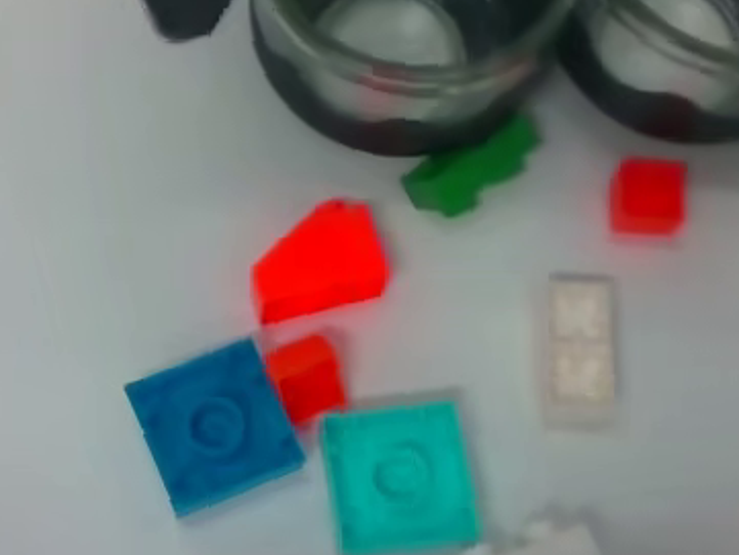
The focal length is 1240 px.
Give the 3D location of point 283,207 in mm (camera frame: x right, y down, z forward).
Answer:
(-22, -18, 318)

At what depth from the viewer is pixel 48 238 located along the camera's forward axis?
30.6 cm

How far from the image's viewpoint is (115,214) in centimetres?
31.1

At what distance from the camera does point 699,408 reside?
31.2cm

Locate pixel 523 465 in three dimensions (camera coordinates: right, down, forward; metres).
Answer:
(0.037, 0.045, 0.300)

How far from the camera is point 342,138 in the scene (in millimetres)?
312

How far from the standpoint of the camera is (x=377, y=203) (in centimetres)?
32.2

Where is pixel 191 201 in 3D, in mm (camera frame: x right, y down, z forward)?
(-45, -19, 315)

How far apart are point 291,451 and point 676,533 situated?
0.310 ft

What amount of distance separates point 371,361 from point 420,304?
2.0 centimetres

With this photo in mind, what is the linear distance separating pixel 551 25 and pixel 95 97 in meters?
0.118

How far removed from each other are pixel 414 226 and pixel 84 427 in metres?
0.098

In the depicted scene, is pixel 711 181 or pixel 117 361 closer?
pixel 117 361

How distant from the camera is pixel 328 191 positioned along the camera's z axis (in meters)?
0.322

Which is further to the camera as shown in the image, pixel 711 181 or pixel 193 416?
pixel 711 181

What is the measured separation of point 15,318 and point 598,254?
0.148 meters

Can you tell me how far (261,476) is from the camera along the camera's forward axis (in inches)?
10.89

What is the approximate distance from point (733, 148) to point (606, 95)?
43mm

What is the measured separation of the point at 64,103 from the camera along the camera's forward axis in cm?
32.2

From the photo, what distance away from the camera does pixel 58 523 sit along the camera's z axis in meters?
0.278
